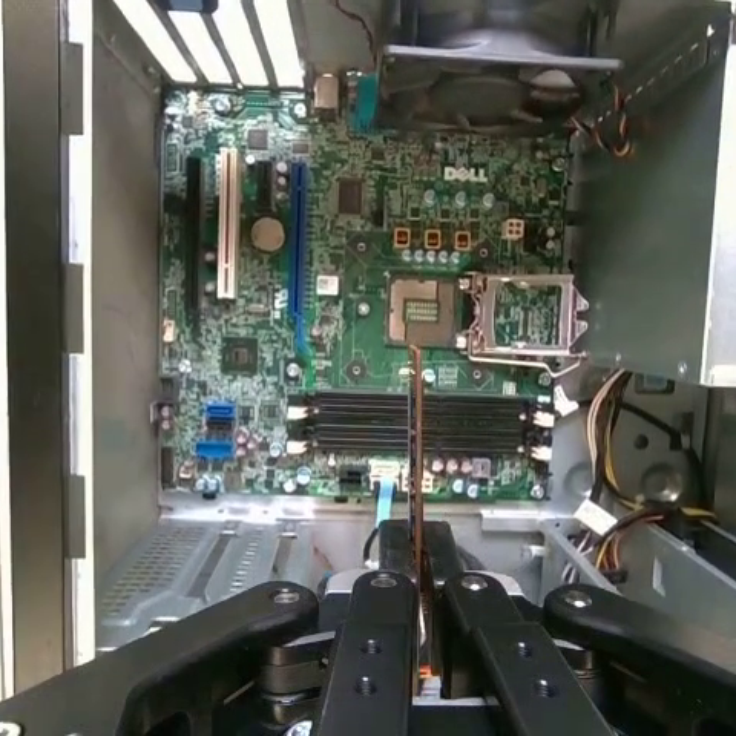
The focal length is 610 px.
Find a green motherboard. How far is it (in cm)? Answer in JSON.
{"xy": [351, 230], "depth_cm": 36.8}
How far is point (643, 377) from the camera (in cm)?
39.3
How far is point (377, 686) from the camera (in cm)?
8.0
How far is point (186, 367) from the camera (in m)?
0.37
